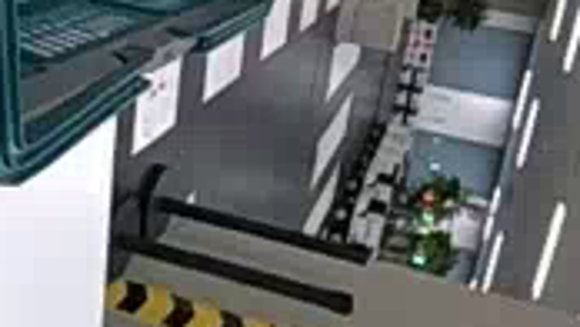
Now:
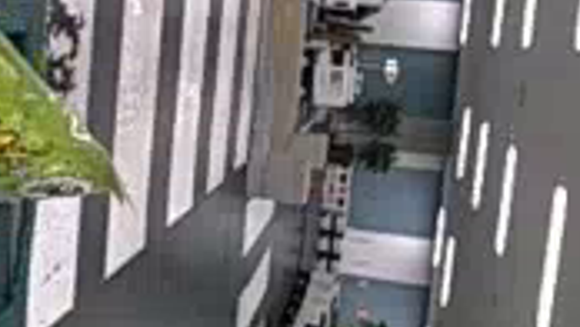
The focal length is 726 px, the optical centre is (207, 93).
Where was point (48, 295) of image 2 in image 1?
[154, 110]
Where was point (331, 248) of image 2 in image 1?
[409, 103]
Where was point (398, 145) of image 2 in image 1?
[489, 3]
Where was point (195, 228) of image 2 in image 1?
[284, 66]
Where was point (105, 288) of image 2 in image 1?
[202, 112]
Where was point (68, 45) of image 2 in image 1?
out of view
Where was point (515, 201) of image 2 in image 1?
out of view
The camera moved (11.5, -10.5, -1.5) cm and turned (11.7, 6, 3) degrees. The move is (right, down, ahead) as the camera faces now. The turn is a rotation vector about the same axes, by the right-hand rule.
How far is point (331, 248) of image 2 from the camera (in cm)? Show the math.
Match in image 1: (409, 103)
Lens distortion: small
With the camera's turn undone = (409, 103) rotated by (-11.7, -6, -3) degrees = (337, 243)
Shift in x = 337 - 331 = 6 px, too small to triangulate
Estimated depth ≈ 1456.4 cm
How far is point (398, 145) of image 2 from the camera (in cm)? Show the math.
Match in image 1: (489, 3)
Lens distortion: small
With the camera's turn undone = (489, 3) rotated by (-11.7, -6, -3) degrees = (402, 140)
Shift in y = 140 - 145 = -5 px, too small to triangulate
Estimated depth ≈ 1434.3 cm
